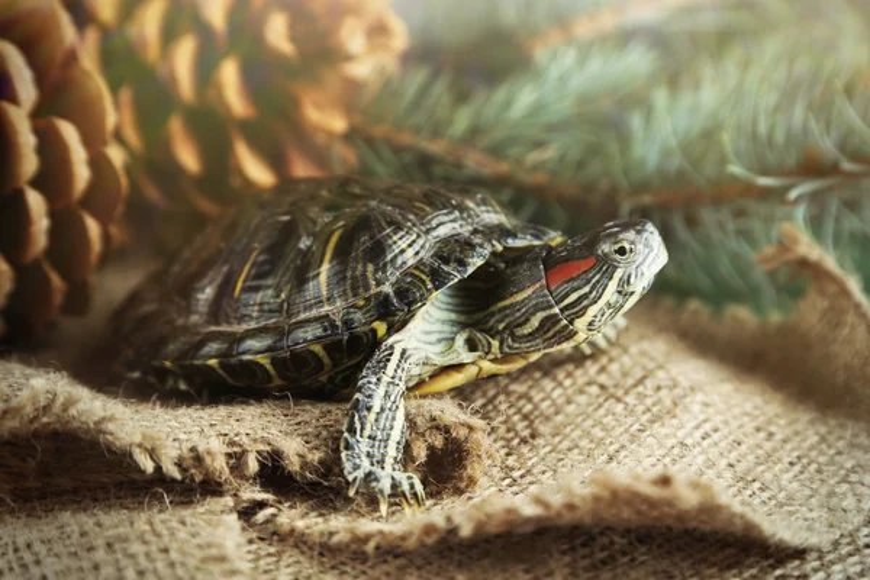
Input: How far away from the viewer does the turtle shell sit?
Output: Roughly 270mm from the viewpoint.
Input: If I'm looking through this camera, how far away is the spot at pixel (817, 123)?
Output: 303mm from the camera.
Input: Estimate how far from the lens the spot at pixel (387, 115) is.
Output: Estimated at 336mm.
Input: Find how much deeper the spot at pixel (785, 90) is than the spot at pixel (47, 60) in this image.
Output: 69mm.
Input: So how far is the spot at pixel (47, 60) from the turtle shell at (306, 283)?
Output: Just about 92mm.
Input: If you measured straight from the spot at pixel (785, 90) to the spot at pixel (817, 123) with a ruler, what would you get?
Output: ~30mm
